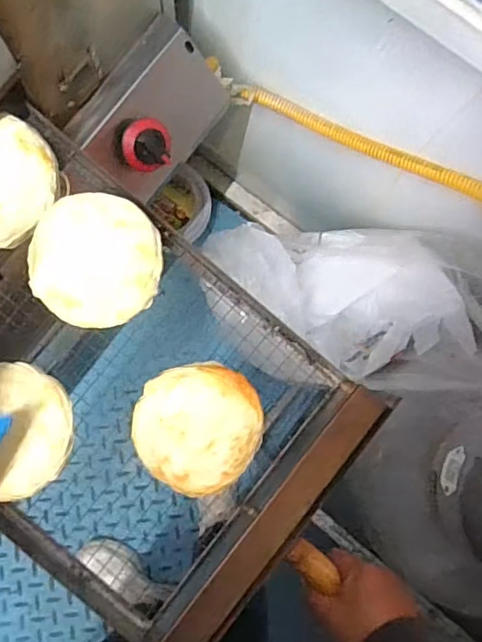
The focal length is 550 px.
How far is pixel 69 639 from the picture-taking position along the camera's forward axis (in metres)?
1.08

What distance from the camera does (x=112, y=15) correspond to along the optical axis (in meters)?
0.51

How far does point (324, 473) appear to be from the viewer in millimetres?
463

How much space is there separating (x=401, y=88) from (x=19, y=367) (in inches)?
19.02

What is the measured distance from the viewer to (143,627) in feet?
1.59

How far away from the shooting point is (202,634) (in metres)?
0.44

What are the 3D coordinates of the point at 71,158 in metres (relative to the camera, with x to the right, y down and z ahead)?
(-0.161, -0.154, 0.514)

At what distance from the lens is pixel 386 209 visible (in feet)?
3.36

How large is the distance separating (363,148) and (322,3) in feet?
0.62

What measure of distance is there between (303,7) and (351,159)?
0.49m

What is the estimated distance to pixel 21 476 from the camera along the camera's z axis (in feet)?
1.46

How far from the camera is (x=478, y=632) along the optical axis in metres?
0.80

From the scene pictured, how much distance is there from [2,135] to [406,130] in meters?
0.45

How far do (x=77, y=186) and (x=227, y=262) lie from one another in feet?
0.56

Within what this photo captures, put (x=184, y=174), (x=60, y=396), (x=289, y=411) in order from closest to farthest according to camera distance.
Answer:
(x=60, y=396), (x=289, y=411), (x=184, y=174)

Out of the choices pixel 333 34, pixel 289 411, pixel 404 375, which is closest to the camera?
pixel 289 411

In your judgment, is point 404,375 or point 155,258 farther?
point 404,375

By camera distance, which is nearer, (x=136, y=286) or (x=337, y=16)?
(x=136, y=286)

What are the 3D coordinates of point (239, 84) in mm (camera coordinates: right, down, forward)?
(-3, -319, 735)

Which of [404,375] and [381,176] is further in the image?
[381,176]

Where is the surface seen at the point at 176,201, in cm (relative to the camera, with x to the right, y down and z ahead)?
(-11.9, -21.9, 99.9)

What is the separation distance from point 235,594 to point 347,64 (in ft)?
1.79

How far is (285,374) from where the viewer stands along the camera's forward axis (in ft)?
1.72
